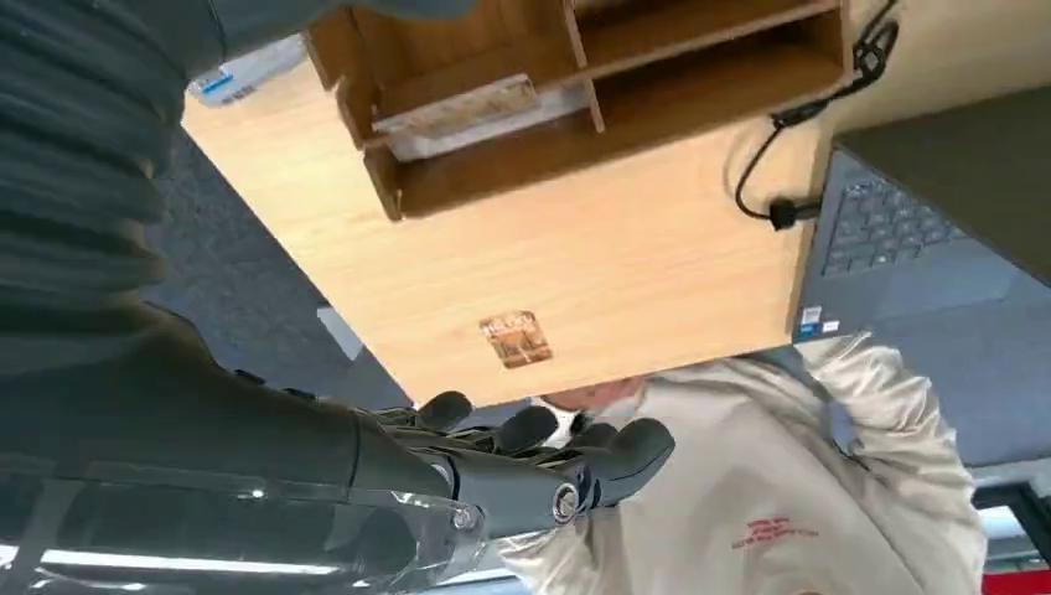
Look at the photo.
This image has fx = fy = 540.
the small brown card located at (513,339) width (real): 0.055m
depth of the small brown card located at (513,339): 0.547m
